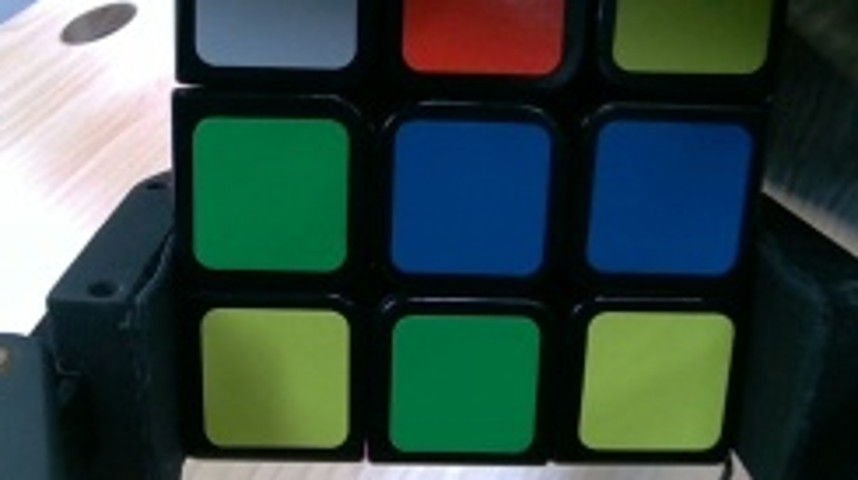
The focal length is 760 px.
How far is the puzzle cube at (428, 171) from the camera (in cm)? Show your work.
True size ≈ 6.3 cm
Edges: (177, 165), (758, 179)
Size in pixels = √((758 − 177)² + (179 − 165)²) = 581 px
Depth = focal length × true size / size in pixels = 760 × 6.3 / 581 = 8.2 cm
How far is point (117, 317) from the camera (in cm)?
7.3
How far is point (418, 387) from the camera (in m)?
0.086
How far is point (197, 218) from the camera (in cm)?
8.3
